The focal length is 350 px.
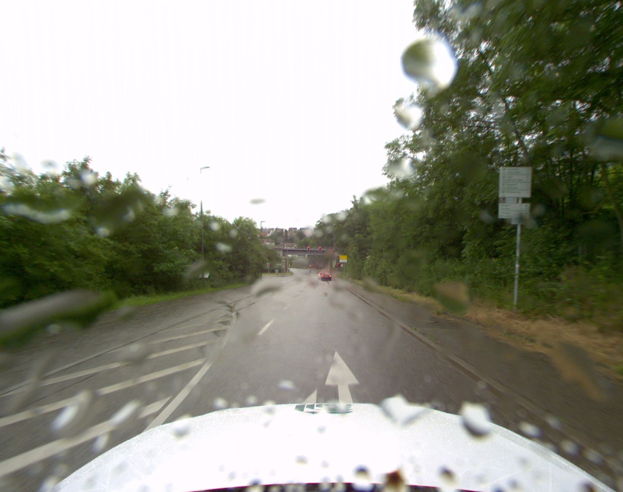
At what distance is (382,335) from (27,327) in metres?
10.0

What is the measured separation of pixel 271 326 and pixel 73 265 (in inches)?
387

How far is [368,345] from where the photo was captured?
7069mm

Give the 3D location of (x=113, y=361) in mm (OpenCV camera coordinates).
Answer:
(-3400, 1967, 5906)

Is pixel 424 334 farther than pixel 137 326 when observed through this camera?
No

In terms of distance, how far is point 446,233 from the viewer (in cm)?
1668

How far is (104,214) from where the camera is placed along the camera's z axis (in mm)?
19826

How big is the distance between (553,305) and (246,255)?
42760mm

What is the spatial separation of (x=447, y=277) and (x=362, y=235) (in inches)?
1286

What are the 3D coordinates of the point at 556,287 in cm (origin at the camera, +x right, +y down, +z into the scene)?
(567, 96, 788)

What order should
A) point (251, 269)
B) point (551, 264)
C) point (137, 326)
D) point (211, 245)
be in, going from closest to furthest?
point (551, 264)
point (137, 326)
point (211, 245)
point (251, 269)

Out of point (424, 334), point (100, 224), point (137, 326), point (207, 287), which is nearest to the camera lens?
point (424, 334)

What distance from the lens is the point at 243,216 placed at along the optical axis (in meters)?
46.4

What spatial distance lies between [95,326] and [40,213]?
6.49 metres

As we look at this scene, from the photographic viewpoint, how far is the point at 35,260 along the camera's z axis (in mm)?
12913

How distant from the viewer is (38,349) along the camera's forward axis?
6.94 m

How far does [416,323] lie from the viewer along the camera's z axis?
9.17 m

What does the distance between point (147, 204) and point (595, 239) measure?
22.4 meters

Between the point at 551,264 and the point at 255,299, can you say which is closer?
the point at 551,264

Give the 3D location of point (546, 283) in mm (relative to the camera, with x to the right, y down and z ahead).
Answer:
(5715, 911, 8260)

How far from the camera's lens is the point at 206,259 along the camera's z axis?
3194 centimetres

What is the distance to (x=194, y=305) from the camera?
16055 millimetres

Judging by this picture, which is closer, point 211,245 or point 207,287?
point 207,287
